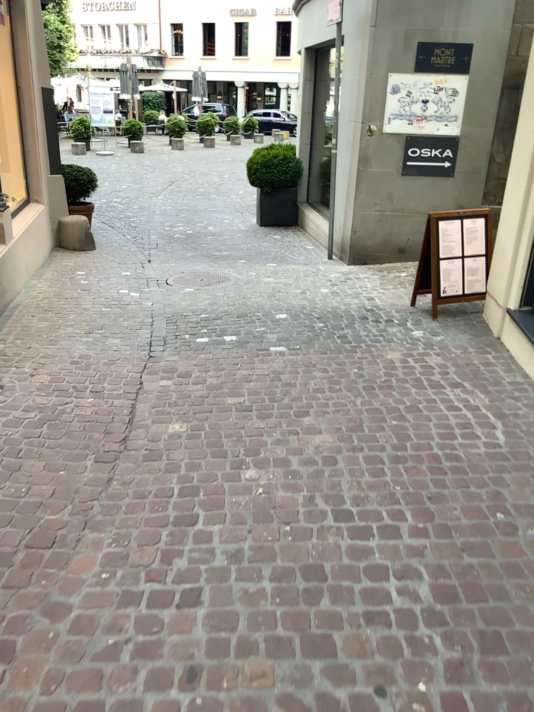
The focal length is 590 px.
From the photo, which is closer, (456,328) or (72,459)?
(72,459)

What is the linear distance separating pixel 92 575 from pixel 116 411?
52.4 inches

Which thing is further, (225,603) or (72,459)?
(72,459)

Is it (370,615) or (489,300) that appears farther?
(489,300)

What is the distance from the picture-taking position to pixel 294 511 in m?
2.43

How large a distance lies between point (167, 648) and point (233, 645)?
200 millimetres

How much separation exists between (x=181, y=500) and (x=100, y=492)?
1.18ft

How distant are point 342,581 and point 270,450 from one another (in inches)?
37.2

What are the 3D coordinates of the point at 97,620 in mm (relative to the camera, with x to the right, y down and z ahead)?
(-537, 867, 1886)

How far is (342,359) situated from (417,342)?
0.67 meters

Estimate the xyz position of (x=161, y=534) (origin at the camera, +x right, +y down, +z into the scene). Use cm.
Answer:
(-41, 72, 230)

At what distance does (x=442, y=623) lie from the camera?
1.87 m

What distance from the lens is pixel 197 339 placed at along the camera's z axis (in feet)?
14.7

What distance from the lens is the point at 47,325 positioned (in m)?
4.64

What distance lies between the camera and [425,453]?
284 centimetres

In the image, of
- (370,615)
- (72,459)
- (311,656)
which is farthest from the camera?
(72,459)

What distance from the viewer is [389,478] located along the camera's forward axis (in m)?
2.64

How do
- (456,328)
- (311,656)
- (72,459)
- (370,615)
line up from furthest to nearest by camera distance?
(456,328) → (72,459) → (370,615) → (311,656)

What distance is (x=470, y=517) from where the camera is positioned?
236cm

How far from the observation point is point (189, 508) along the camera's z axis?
245 cm

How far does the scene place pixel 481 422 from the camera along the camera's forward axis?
314 centimetres

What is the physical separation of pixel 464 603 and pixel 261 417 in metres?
1.55

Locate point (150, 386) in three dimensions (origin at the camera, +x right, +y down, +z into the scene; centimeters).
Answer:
(-71, 24, 365)
